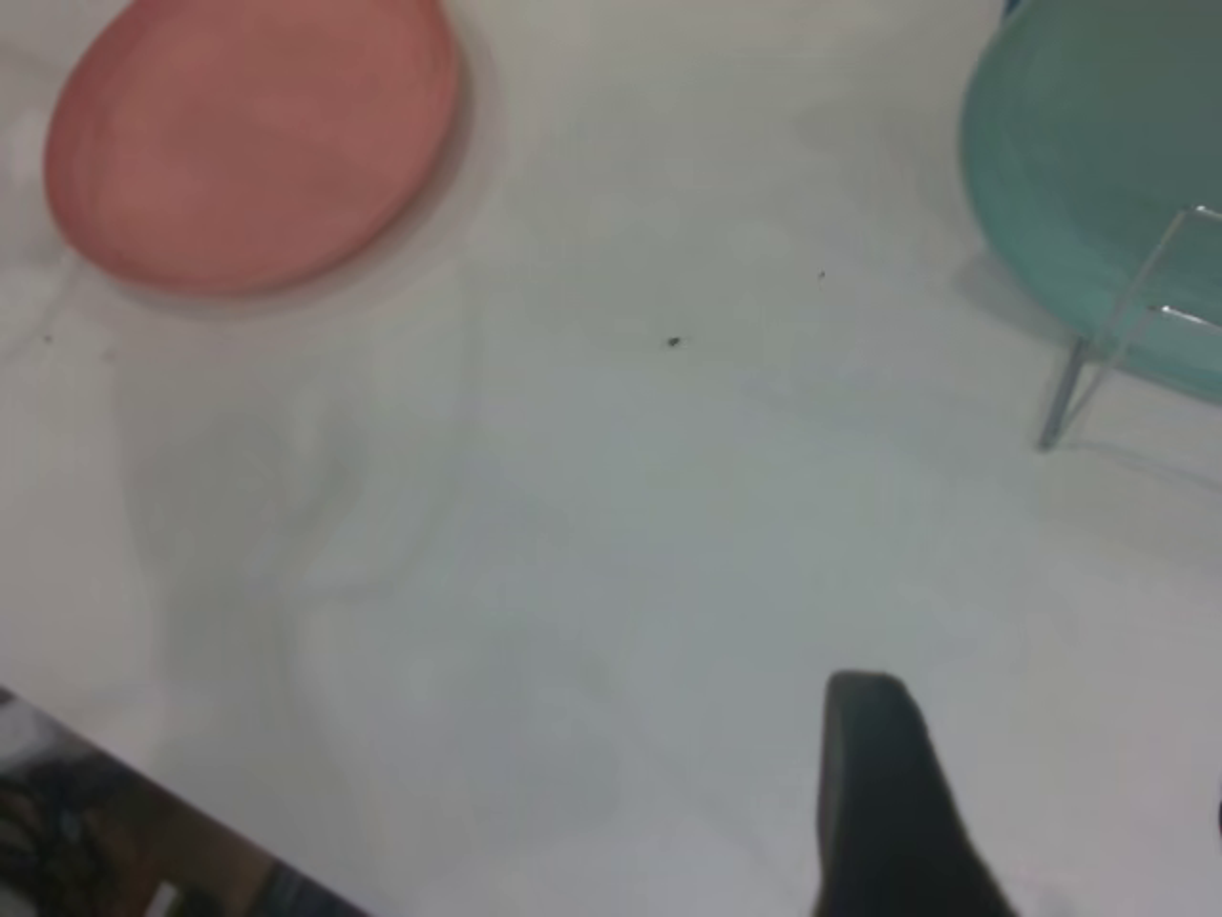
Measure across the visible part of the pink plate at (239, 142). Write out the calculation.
Actual size: about 19.2 cm
Opposite edges: (48, 147), (440, 147)
Size in pixels = 440 - 48 = 392 px
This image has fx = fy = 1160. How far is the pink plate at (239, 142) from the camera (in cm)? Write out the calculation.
Distance = focal length * actual size / size in pixels = 1160 * 19.2 / 392 = 56.8 cm
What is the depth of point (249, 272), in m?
0.519
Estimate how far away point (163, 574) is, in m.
0.476
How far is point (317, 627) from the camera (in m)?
0.453
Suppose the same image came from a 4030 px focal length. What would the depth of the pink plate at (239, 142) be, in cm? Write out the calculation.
Distance = focal length * actual size / size in pixels = 4030 * 19.2 / 392 = 197.4 cm
